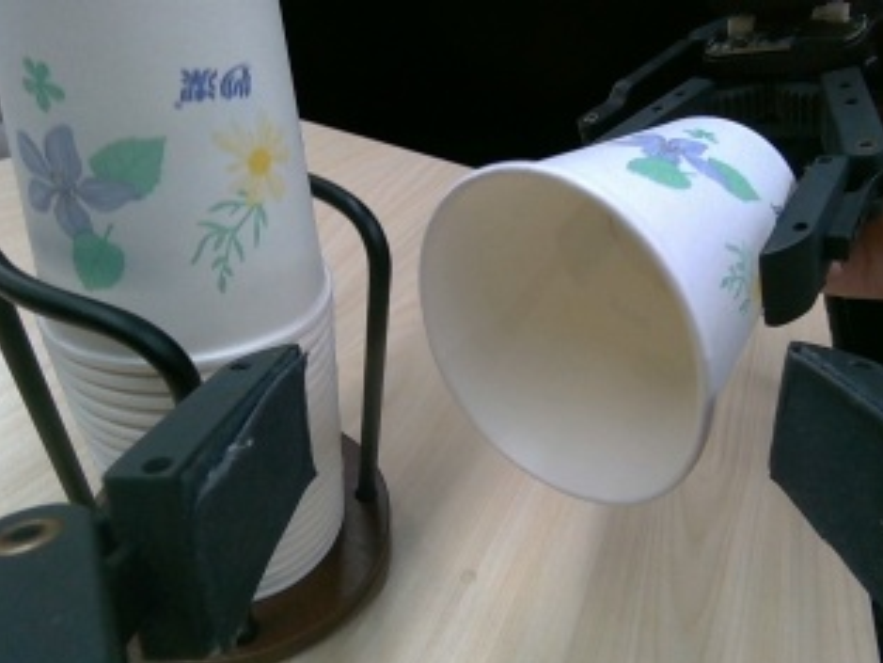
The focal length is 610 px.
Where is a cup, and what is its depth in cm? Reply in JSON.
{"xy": [605, 359], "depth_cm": 15.6}
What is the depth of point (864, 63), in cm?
18.0
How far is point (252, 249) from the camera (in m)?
0.136
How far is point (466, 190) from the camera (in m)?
0.117
